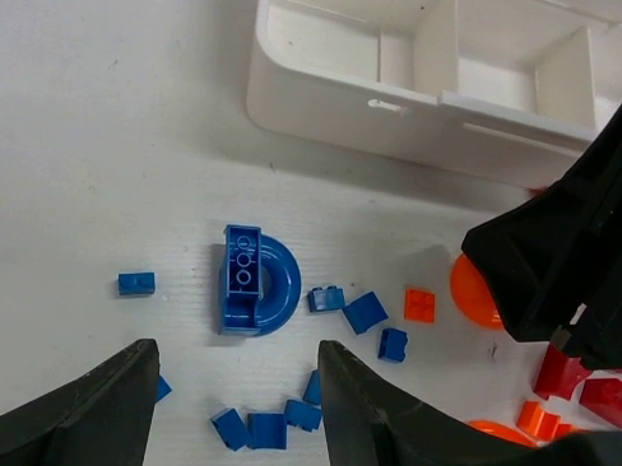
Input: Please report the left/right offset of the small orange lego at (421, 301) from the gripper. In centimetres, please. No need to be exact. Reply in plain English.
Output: The lateral offset of the small orange lego at (421, 301) from the gripper fingertips is 9 centimetres right.
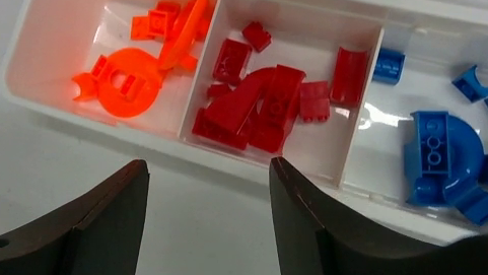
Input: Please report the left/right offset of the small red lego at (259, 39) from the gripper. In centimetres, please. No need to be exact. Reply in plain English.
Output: The lateral offset of the small red lego at (259, 39) from the gripper fingertips is 3 centimetres right.
